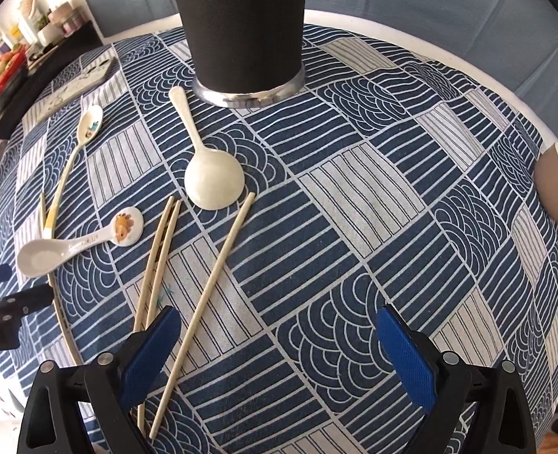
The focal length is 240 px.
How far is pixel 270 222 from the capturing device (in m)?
0.159

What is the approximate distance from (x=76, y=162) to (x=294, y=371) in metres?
0.282

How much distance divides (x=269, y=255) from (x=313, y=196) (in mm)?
51

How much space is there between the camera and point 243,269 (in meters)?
0.148

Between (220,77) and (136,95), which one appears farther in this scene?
(136,95)

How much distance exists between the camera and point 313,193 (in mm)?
167

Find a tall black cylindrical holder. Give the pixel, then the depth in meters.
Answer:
[242, 33], 0.132 meters

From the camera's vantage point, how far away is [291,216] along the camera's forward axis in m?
0.161

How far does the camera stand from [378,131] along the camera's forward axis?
0.189m

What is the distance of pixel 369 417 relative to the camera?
0.114 meters

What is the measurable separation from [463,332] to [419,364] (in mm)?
118

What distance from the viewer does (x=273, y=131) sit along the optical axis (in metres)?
0.185

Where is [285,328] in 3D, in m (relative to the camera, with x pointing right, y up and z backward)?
(0.004, -0.061, -0.136)

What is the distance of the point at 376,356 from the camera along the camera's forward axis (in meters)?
0.129

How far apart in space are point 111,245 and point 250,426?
0.163m

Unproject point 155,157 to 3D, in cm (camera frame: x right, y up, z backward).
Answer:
(-10.3, 6.0, -17.9)

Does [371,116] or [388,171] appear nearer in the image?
[388,171]

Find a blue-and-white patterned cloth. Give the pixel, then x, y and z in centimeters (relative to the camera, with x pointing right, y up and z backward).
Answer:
(354, 222), at (5.1, 0.3, -15.9)

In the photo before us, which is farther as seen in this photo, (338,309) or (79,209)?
(79,209)
